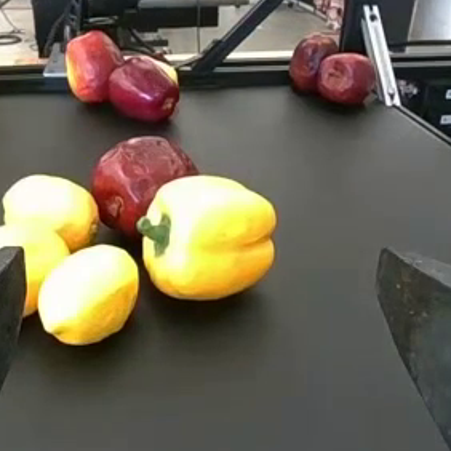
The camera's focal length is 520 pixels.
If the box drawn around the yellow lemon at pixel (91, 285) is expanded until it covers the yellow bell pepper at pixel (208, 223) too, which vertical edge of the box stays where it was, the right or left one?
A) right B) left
B)
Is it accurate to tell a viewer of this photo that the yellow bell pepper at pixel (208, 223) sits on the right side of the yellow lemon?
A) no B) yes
B)
